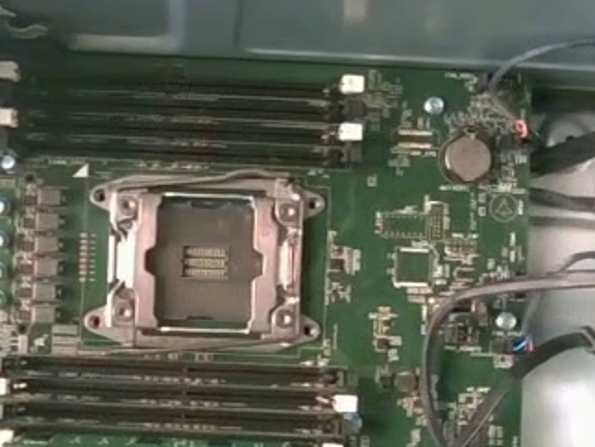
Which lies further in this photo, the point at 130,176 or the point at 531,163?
the point at 531,163

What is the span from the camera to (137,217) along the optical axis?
1.026ft

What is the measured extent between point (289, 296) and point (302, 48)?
0.11 m

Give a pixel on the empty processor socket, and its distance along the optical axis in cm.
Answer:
(198, 261), 31.7 cm

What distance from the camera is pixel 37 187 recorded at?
313mm

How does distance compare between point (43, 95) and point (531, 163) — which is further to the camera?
point (531, 163)

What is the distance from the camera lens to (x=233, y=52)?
0.33 meters

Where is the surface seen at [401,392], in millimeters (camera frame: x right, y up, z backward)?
(46, -75, -326)

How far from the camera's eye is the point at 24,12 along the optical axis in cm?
28.4

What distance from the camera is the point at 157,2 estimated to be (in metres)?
0.28

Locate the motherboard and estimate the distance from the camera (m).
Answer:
(418, 220), 0.335 m

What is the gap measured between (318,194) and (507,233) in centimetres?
8.6

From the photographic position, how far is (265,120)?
328 mm

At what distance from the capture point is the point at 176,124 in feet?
1.06

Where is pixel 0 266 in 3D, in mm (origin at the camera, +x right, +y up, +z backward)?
(-129, -18, -303)

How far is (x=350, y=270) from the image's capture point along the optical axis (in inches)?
12.95

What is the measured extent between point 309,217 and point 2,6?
15.3 centimetres

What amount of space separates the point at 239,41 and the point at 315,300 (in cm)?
11.6

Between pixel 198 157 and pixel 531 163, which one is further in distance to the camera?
pixel 531 163
